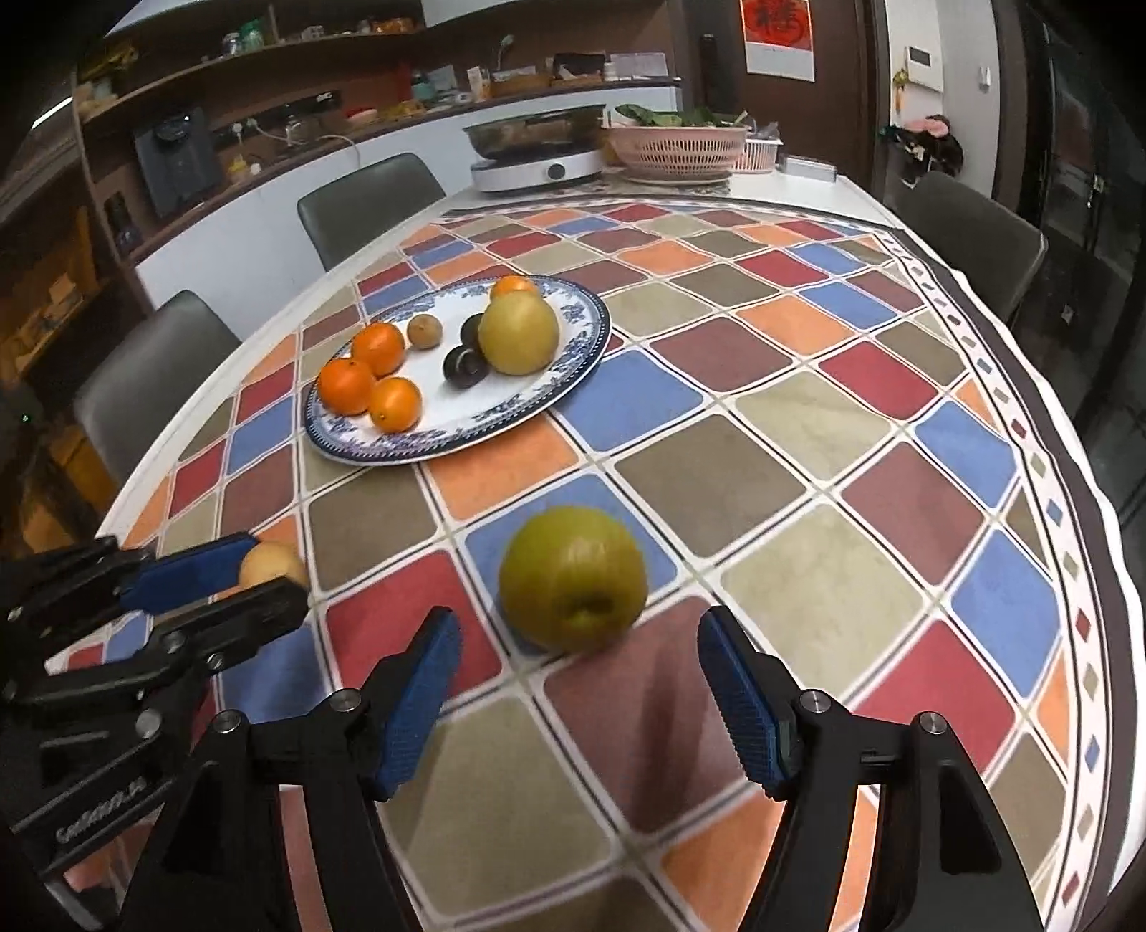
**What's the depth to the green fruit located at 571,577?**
12.5 centimetres

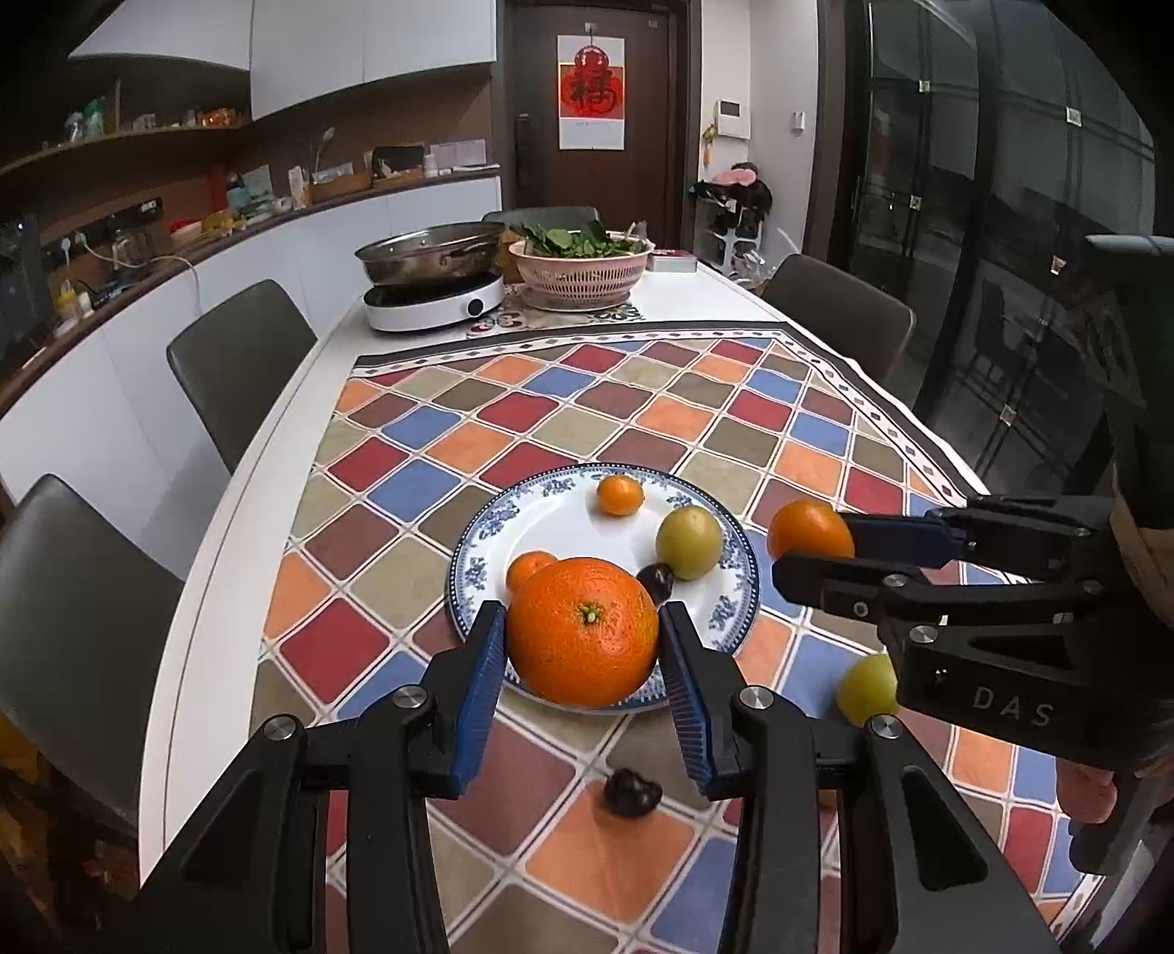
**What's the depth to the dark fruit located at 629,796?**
18.7 centimetres

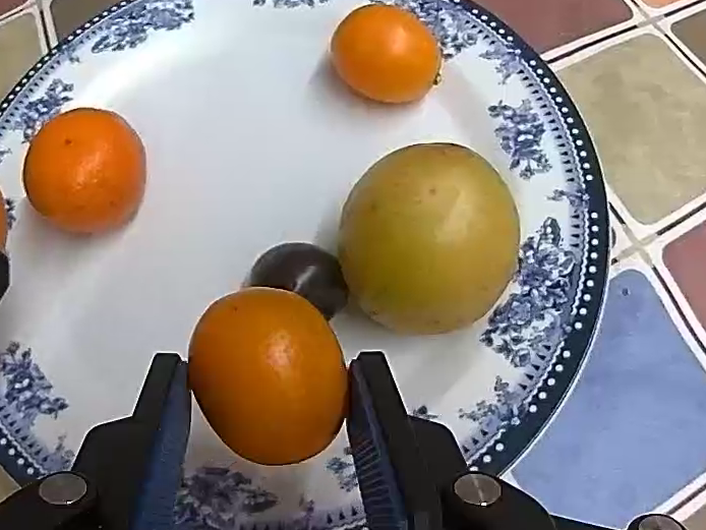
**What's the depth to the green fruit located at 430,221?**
14.0 centimetres

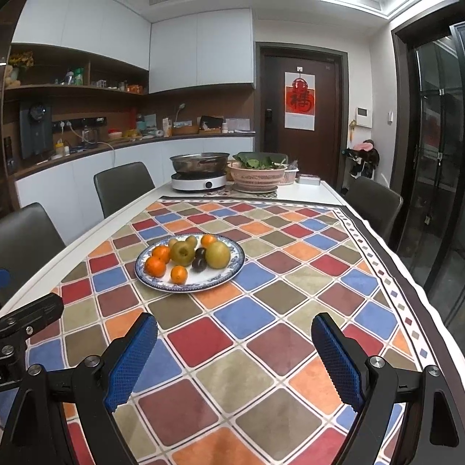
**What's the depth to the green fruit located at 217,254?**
40.4 centimetres

